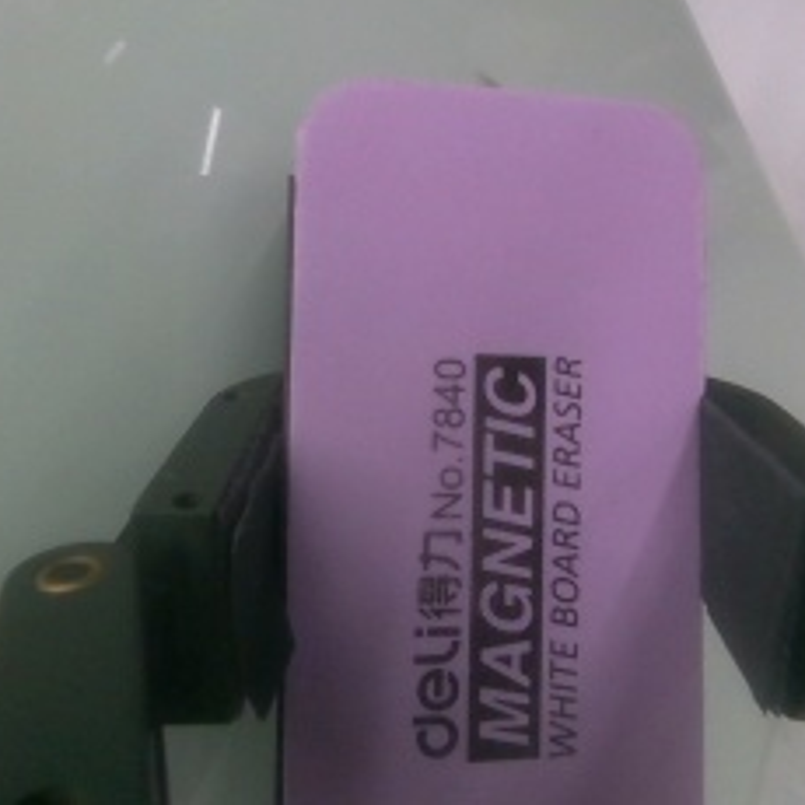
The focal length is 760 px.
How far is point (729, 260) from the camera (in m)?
0.202
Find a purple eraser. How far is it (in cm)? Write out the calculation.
Position in the image: (495, 680)
Edge pixels: (288, 444), (694, 444)
Size in the image = 694 - 288 = 406 px
True size ~ 4.3 cm
Distance from the camera = focal length * true size / size in the image = 760 * 4.3 / 406 = 8.0 cm
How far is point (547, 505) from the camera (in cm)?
7.8
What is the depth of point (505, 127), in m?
0.081
